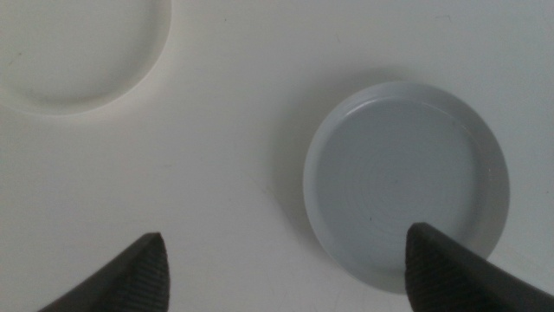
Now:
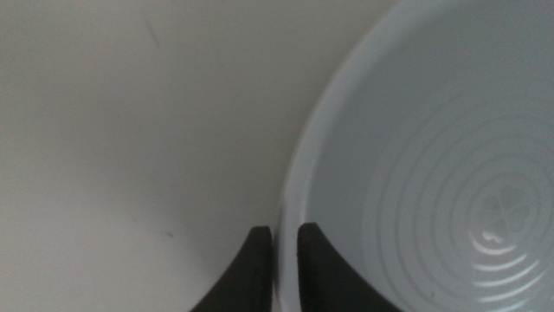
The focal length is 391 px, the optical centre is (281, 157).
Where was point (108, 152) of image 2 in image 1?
[323, 84]
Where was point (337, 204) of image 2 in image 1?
[405, 101]
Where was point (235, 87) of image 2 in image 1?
[366, 64]
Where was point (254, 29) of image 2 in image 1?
[373, 46]
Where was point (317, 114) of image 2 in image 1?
[396, 71]
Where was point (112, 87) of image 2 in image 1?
[326, 63]
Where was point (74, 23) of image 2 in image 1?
[317, 44]
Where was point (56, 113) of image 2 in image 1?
[309, 70]
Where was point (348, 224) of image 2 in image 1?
[409, 109]
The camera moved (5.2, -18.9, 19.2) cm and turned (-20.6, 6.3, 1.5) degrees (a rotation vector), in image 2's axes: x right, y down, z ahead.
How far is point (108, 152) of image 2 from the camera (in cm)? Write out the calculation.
Match in image 1: (323, 84)
Lens distortion: small
Without the rotation = (323, 84) rotated by (20.6, -6.3, -1.5) degrees = (278, -79)
Shift in y = -79 − 152 = -231 px
Pixels from centre = -79 − 157 = -236 px
Depth = (focal length × move down − pixels from centre × move ahead) ÷ shift = (391 × (-18.9) − (-236) × 19.2) ÷ (-231) = (-7389.9 − (-4531.2)) ÷ (-231) = -2858.7 ÷ (-231) = 12.4 cm
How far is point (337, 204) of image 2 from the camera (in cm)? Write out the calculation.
Match in image 1: (405, 101)
Lens distortion: small
Without the rotation = (405, 101) rotated by (20.6, -6.3, -1.5) degrees = (368, -56)
Shift in y = -56 − 204 = -260 px
Pixels from centre = -56 − 157 = -213 px
Depth = (focal length × move down − pixels from centre × move ahead) ÷ shift = (391 × (-18.9) − (-213) × 19.2) ÷ (-260) = (-7389.9 − (-4089.6)) ÷ (-260) = -3300.3 ÷ (-260) = 12.7 cm
